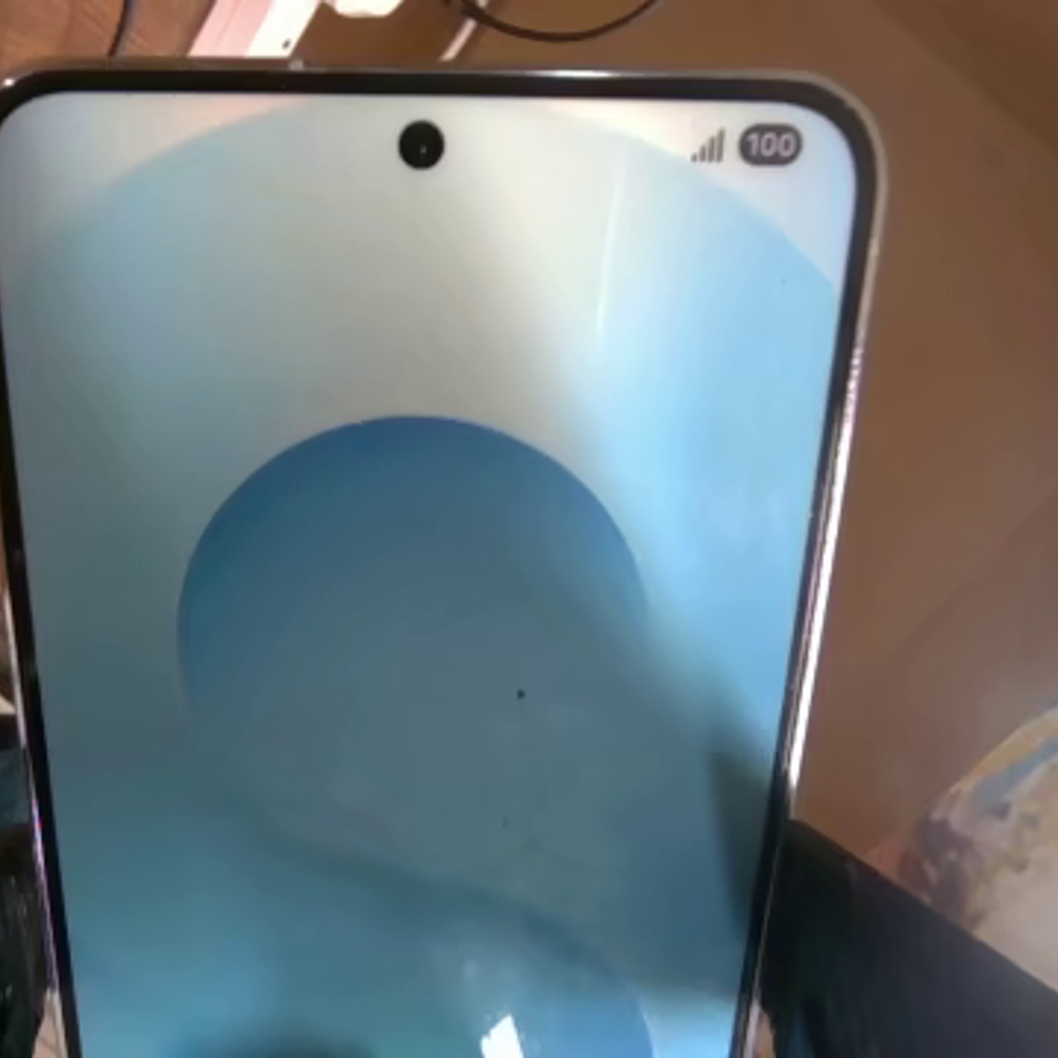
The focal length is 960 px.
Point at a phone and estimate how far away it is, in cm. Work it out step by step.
Position in the image: (418, 321)
Edge pixels: (4, 561), (827, 561)
Size in the image = 827 − 4 = 823 px
Real size ≈ 7.3 cm
Distance from the camera = focal length × real size / size in the image = 960 × 7.3 / 823 = 8.5 cm
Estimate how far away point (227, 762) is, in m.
0.090
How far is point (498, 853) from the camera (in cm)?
9.2
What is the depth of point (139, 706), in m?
0.089
